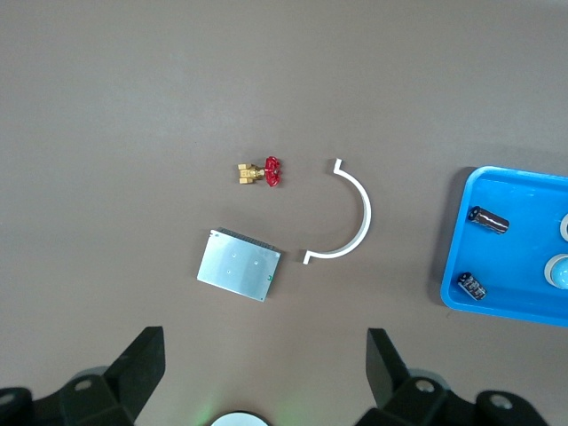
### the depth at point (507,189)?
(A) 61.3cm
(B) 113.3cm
(A)

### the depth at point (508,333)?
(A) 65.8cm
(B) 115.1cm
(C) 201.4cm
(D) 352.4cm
(A)

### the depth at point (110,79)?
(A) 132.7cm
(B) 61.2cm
(B)

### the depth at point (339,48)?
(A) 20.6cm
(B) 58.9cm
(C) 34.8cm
(B)

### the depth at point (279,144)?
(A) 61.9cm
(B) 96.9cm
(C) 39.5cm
(A)

